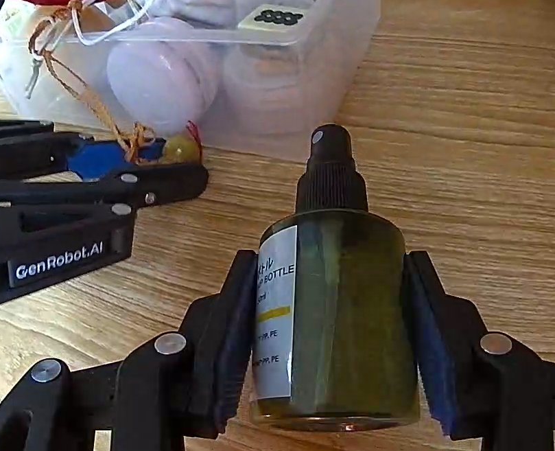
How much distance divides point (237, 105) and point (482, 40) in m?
0.175

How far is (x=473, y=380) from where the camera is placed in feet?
0.237

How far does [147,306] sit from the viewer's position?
0.578 feet

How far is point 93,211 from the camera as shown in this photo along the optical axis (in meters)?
0.134

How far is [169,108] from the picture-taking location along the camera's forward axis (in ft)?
0.680

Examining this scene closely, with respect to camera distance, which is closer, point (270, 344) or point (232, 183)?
point (270, 344)

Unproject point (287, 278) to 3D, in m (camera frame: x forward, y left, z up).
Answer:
(0.099, -0.002, -0.012)

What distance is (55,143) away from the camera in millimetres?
179

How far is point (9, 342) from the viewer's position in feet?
0.579

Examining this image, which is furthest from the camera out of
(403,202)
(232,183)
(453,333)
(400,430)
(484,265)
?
(232,183)

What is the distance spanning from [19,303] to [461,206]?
220 millimetres

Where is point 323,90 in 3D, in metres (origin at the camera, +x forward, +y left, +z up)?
(0.187, -0.021, 0.062)

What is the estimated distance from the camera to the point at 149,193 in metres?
0.170

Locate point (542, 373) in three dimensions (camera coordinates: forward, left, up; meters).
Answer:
(0.065, -0.048, -0.030)

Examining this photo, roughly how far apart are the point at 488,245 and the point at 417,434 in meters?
0.080

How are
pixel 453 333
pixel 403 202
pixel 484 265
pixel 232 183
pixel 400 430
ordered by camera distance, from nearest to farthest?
pixel 453 333, pixel 400 430, pixel 484 265, pixel 403 202, pixel 232 183

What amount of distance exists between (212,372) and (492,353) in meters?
0.054

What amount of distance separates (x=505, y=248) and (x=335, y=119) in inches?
4.44

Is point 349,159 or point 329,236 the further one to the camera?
point 349,159

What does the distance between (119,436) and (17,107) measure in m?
0.308

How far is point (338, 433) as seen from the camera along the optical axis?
129 mm

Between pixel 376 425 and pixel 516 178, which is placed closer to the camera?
pixel 376 425

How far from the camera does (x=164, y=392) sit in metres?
0.073
